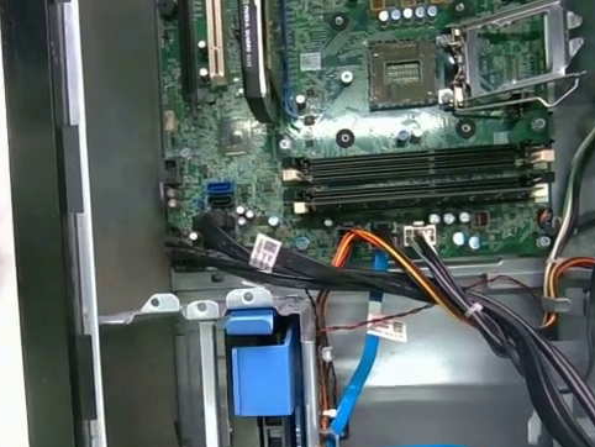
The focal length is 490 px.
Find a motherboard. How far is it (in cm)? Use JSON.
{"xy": [321, 119], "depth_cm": 31.7}
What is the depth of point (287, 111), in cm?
30.7
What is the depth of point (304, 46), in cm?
31.8
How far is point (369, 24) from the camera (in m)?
0.311
